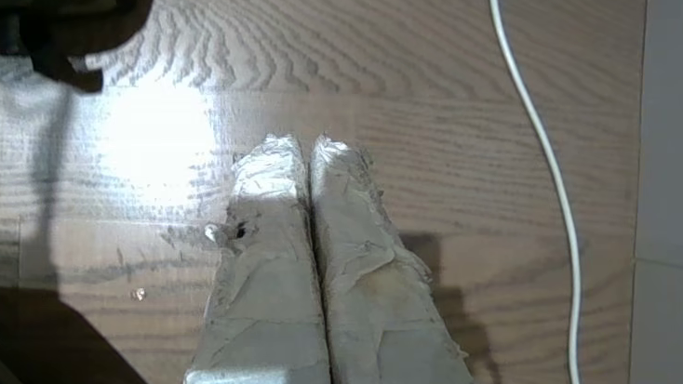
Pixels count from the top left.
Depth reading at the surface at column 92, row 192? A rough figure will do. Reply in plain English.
Around 55 cm.
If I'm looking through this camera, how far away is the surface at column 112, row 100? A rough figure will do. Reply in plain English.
I'd say 55 cm.
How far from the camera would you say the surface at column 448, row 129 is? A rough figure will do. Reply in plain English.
It's about 59 cm away.
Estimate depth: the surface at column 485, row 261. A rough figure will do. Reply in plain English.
The camera is 61 cm from the surface at column 485, row 261.
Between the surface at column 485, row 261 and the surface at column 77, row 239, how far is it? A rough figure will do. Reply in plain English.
I'd say 40 cm.
